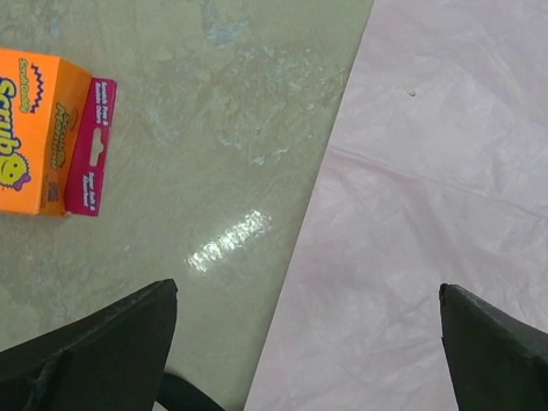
> How far is the orange Scrub Mommy box @ (28, 132) in front of your fingers, counting only the direction they point in mm? No need to be exact. Tell me briefly.
Roughly 151 millimeters ahead of the tips.
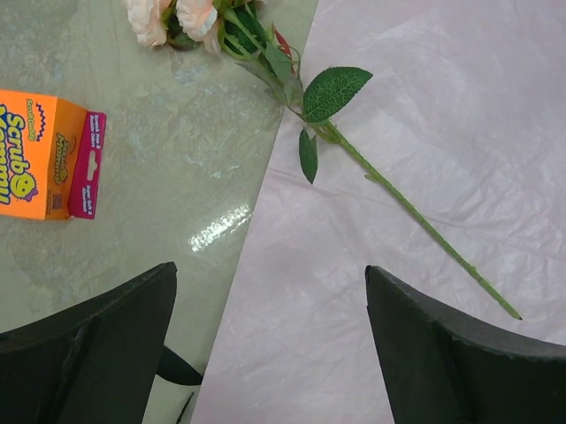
> How far is the orange sponge box @ (44, 155) in front of your fingers, counting only the direction they point in mm? No need to be exact. Tell me briefly.
Roughly 144 millimeters ahead of the tips.
